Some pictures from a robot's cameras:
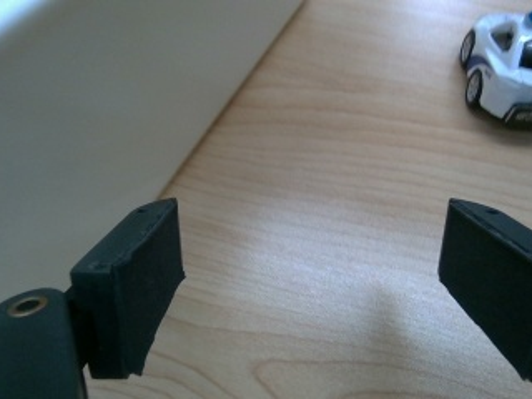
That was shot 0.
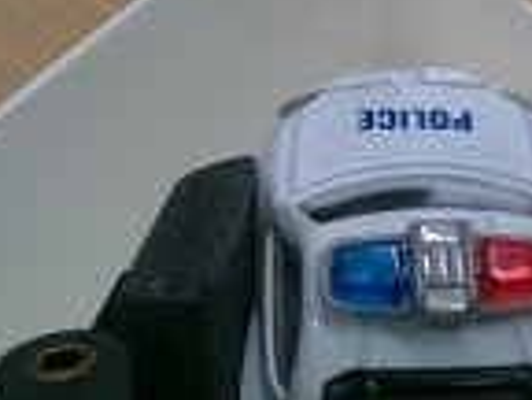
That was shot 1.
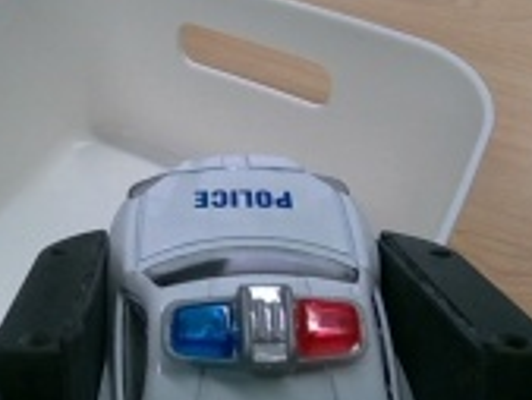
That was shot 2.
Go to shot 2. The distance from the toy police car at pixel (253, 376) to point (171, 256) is 19 mm.
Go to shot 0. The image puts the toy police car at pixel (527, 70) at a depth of 139 mm.
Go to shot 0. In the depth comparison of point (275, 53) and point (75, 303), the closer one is point (75, 303).
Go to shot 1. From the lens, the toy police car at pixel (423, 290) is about 79 mm away.
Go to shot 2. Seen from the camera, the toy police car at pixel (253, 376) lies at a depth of 81 mm.
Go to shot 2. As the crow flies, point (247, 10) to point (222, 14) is 12 mm.
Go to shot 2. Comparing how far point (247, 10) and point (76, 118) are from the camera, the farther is point (76, 118).
